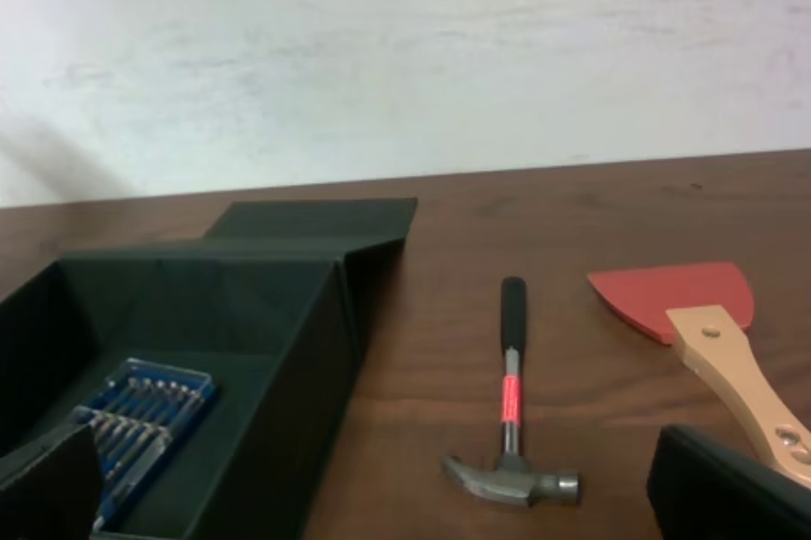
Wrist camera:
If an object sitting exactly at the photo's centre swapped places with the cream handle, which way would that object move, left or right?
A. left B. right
B
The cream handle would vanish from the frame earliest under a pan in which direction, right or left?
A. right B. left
B
